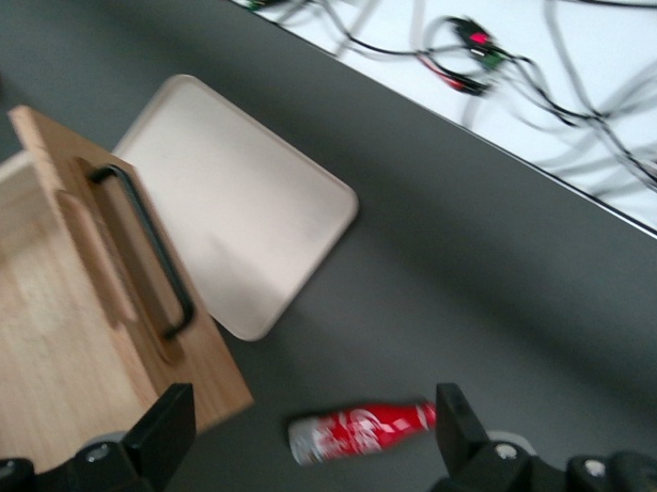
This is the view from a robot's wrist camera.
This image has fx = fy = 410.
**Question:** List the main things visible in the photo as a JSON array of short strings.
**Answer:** ["wooden drawer or box", "black handle", "pale tray", "red and silver bottle", "black cables", "small electronic part with a red light", "black gripper jaws", "dark grey surface", "white surface"]

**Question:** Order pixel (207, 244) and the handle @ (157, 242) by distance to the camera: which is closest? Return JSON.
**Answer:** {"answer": "handle @ (157, 242)"}

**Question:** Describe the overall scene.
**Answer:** A wooden drawer or box with a black handle sits on a dark grey surface, partly covering a pale tray, and a red and silver bottle lies on its side nearby. Black cables and a small electronic part with a red light rest on a white surface at the top right. The black jaws of a gripper show along the bottom edge.

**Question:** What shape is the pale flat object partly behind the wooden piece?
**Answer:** A rectangle with rounded corners

